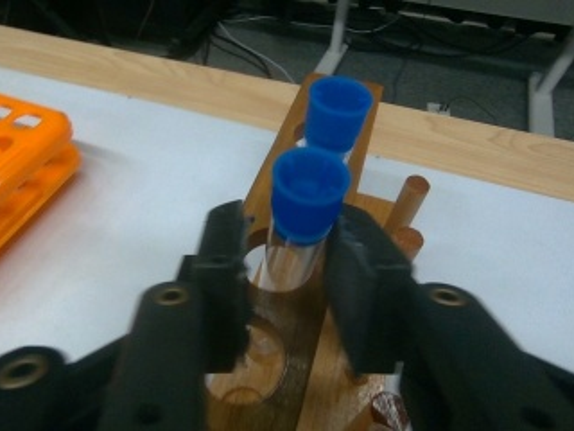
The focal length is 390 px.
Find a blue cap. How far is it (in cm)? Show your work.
Location: (309, 173)
Edges: (306, 243), (312, 150)
Span in the image = sqrt((312 - 306)^2 + (243 - 150)^2) = 93 px
Physical span ≈ 1.8 cm
Distance from the camera = focal length * physical span / span in the image = 390 * 1.8 / 93 = 7.5 cm
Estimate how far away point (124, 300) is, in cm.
20.0
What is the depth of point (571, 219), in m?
0.233
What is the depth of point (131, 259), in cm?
21.7
